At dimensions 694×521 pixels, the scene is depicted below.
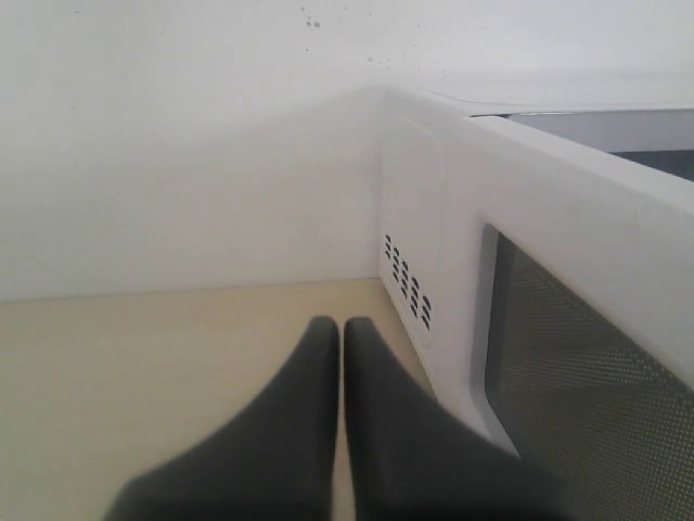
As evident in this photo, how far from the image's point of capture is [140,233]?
637mm

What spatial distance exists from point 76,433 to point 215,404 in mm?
111

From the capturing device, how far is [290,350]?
55.4 cm

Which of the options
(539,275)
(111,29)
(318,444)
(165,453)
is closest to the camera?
(318,444)

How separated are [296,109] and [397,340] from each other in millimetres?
283

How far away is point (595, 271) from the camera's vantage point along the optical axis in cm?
20.8

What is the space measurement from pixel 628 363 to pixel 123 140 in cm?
54.8

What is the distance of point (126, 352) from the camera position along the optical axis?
1.817 ft

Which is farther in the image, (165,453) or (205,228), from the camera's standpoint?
(205,228)

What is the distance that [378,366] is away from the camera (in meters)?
0.090

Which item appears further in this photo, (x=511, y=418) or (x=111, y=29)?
(x=111, y=29)

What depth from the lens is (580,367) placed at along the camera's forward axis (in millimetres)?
241

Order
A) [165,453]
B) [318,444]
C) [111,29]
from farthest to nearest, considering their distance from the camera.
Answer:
[111,29] → [165,453] → [318,444]

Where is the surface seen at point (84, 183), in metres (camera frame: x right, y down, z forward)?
(-0.293, -0.059, 0.605)

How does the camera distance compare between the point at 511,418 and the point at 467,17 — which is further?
the point at 467,17

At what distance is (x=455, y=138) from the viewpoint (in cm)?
36.4

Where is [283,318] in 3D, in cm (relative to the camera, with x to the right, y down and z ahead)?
(-7.1, 9.5, 61.9)

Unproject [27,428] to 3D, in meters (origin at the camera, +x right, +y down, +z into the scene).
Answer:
(-0.262, 0.159, 0.446)

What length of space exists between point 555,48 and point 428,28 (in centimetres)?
15.9

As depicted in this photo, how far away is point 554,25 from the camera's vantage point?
0.631 m

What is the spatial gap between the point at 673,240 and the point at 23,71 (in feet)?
1.990

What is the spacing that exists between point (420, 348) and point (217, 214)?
297 mm

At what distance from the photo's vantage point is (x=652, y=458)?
198 millimetres
